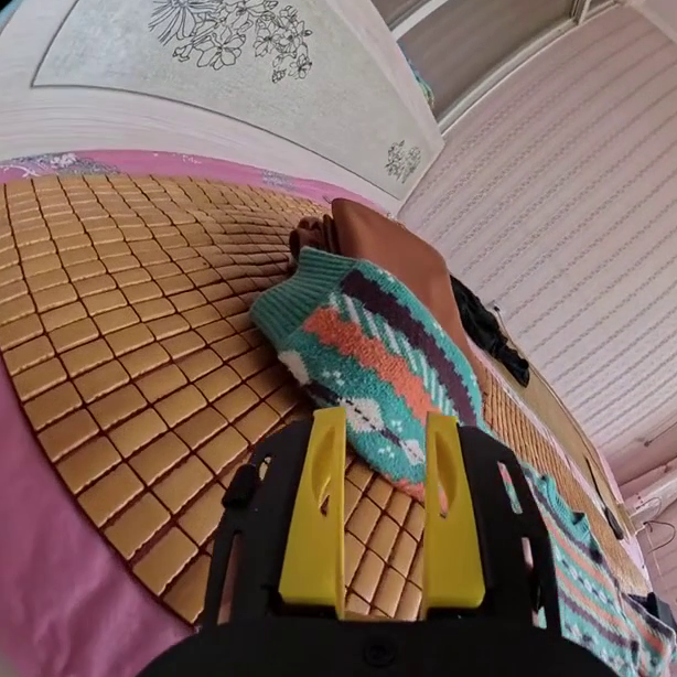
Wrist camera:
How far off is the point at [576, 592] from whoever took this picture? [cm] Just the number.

25.2

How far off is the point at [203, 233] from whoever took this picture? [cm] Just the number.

36.6

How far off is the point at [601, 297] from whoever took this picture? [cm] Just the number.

128.4

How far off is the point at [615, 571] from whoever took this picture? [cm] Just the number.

41.6

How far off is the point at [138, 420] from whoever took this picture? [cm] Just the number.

16.9

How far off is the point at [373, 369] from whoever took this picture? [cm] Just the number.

24.0

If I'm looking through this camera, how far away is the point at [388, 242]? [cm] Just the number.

39.0

